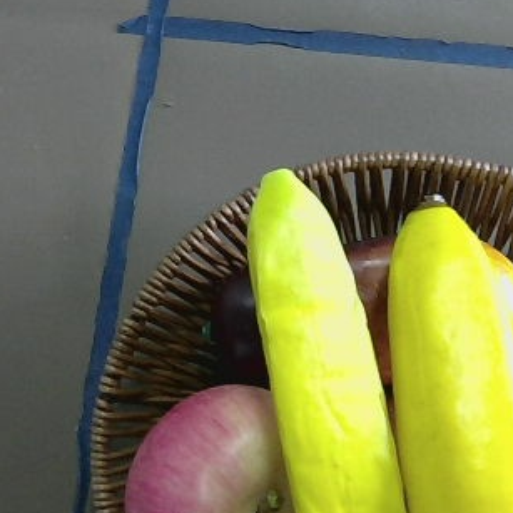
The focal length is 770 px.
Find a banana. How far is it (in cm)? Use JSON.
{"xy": [341, 458], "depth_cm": 23.2}
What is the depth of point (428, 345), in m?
0.24
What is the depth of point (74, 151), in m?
0.36
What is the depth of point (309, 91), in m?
0.35
